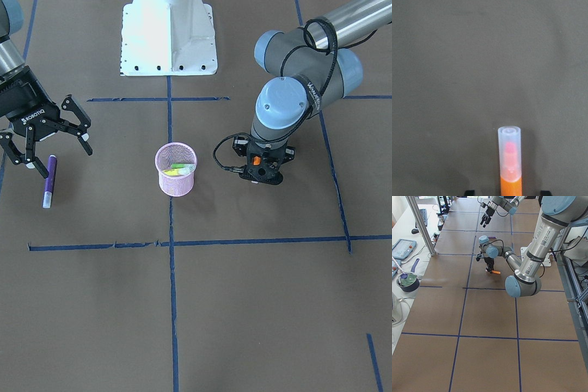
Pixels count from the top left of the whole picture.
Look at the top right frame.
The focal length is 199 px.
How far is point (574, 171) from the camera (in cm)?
15.2
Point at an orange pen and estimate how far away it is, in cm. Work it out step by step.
Location: (510, 161)
Edge pixels: (499, 161), (521, 161)
Apparent span = 521 − 499 = 22 px
Actual span ≈ 1.5 cm
Depth = focal length × actual span / apparent span = 199 × 1.5 / 22 = 13.6 cm
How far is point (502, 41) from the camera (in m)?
0.132
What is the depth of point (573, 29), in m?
0.129
